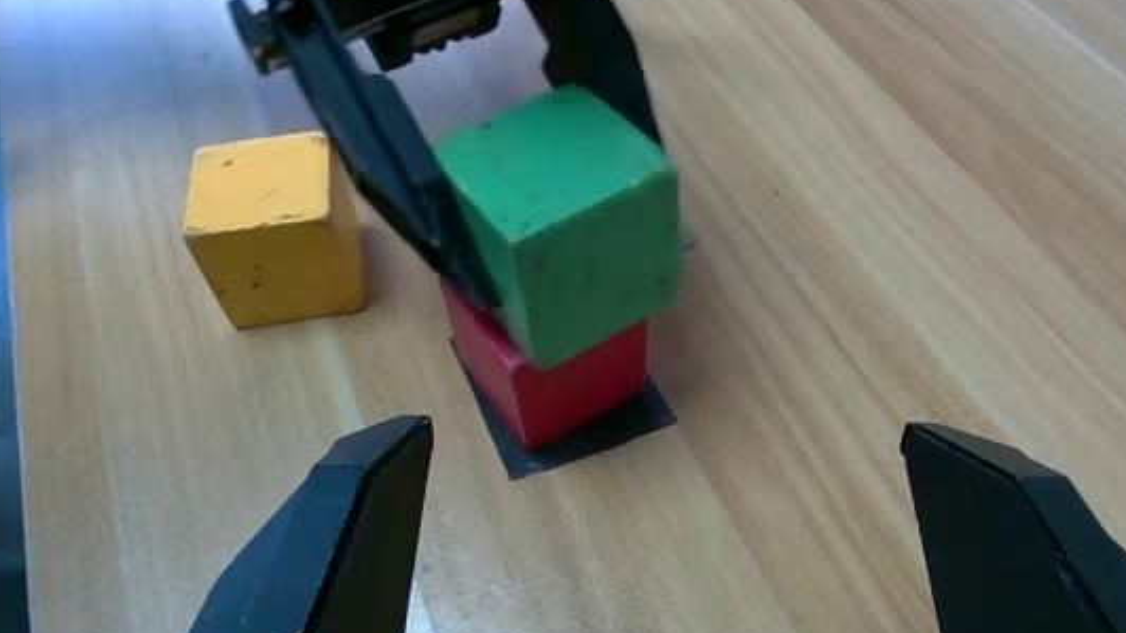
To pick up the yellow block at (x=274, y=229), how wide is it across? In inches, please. Roughly 1.9 in.
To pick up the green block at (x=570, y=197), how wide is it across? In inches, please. Roughly 1.8 in.
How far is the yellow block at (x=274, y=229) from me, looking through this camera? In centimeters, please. About 23.4 cm.
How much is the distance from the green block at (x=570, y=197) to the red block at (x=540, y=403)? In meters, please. Straight line: 0.061 m.
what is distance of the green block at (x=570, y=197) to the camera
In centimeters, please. 17.7 cm from the camera.
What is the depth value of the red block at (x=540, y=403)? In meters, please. Around 0.219 m.
